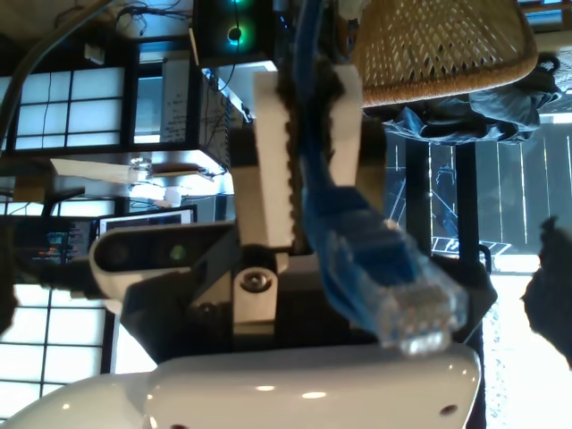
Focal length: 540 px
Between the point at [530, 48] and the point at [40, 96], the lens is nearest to the point at [530, 48].
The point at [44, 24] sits two hundred forty centimetres from the camera.
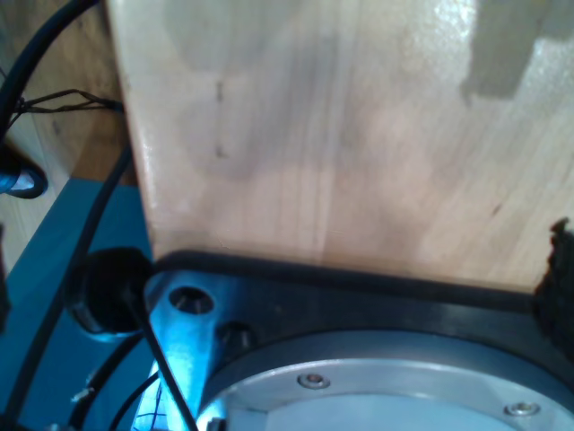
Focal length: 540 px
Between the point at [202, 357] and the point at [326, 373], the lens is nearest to the point at [326, 373].
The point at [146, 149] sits twelve centimetres from the camera.
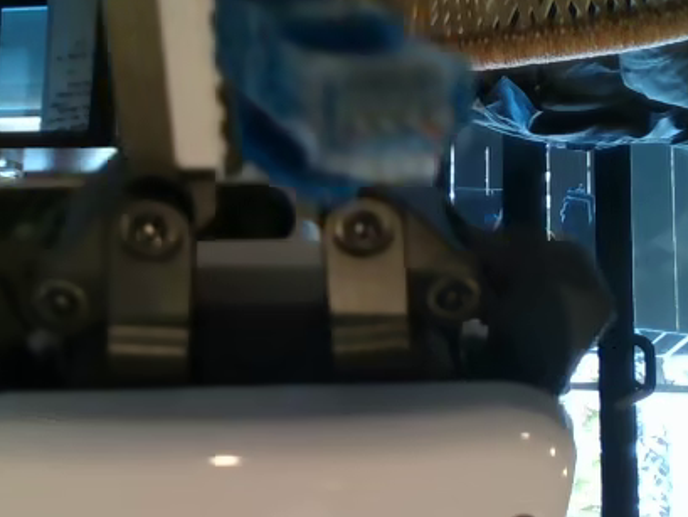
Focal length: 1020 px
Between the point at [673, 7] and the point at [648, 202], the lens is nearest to the point at [673, 7].
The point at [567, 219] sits two hundred fifty-three centimetres from the camera.
